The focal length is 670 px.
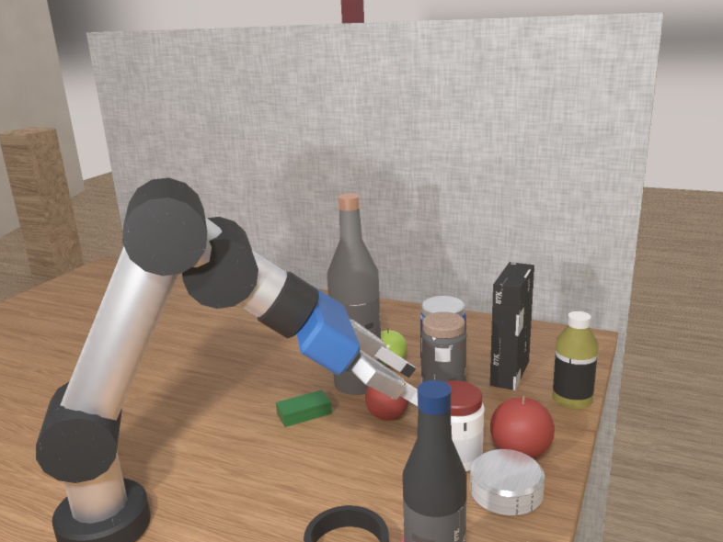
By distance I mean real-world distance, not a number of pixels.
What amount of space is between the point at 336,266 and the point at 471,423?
0.296m

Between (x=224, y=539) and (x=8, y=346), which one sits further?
(x=8, y=346)

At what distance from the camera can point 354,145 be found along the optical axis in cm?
136.0

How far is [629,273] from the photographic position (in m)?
1.218

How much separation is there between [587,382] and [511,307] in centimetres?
14.8

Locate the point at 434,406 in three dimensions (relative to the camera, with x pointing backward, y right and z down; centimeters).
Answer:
(-57.8, 6.3, 11.8)

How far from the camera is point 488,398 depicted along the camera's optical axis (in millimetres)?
989

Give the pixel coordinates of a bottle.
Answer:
(575, 363)

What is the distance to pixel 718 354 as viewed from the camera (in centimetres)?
260.3

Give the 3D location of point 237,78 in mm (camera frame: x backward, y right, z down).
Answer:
(-1420, -263, -409)

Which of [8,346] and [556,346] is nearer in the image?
[556,346]

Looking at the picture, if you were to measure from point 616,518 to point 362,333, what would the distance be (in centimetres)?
133.6

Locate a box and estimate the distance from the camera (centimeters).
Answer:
[511,324], 96.8 centimeters

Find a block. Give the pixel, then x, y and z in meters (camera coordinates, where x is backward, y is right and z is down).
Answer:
(304, 408), at (-0.948, -0.082, 0.195)

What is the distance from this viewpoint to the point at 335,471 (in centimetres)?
84.7

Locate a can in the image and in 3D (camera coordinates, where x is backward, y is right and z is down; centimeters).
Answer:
[507,482], at (-76.1, 16.7, 24.2)

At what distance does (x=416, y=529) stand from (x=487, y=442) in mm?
297

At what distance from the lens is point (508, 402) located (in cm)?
85.0

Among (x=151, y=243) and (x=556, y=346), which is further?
(x=556, y=346)

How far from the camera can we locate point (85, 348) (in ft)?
2.233

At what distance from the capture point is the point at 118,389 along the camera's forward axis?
689 mm
